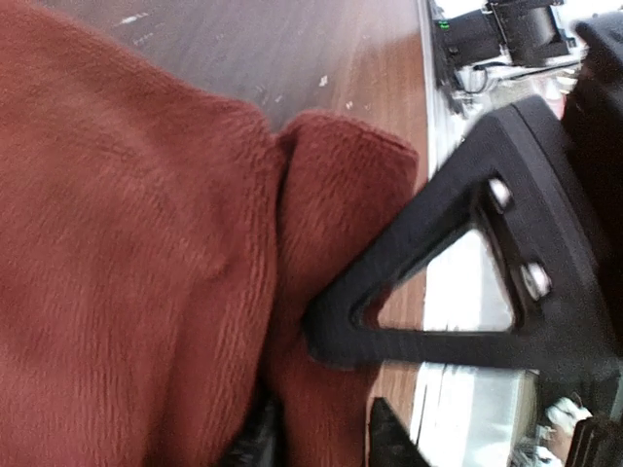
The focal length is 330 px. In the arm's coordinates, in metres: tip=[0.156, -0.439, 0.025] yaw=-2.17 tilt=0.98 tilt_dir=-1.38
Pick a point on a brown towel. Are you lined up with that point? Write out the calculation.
Brown towel: at (167, 228)
Spot straight below the gripper: (323, 413)
Gap right in the image ≈ -0.049 m
Gap up in the image ≈ 0.052 m
Image right, in the arm's axes = (cos(yaw), sin(yaw)) = (cos(-2.17), sin(-2.17)) = (-0.564, -0.826)
Image up, in the arm's axes = (-sin(yaw), cos(yaw)) = (0.826, -0.564)
Move = gap right × image right + gap up × image up = -0.049 × (-0.564, -0.826) + 0.052 × (0.826, -0.564) = (0.071, 0.011) m
Goal = tip + move = (0.156, -0.439) + (0.071, 0.011) = (0.227, -0.428) m
Distance to move = √(0.071² + 0.011²) = 0.072 m
Lined up (within 0.02 m)? 0.072 ≥ 0.02, so no
